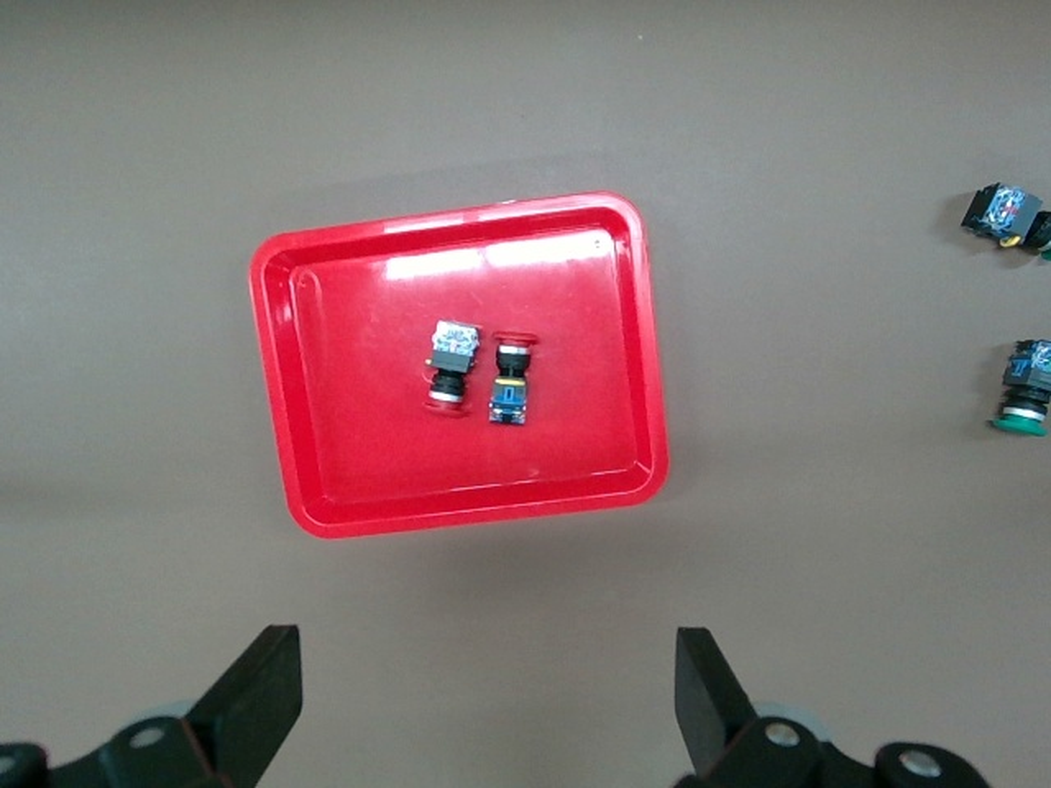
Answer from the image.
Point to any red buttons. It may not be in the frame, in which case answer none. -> 450,366
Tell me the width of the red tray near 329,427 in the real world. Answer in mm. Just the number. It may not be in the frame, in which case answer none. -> 332
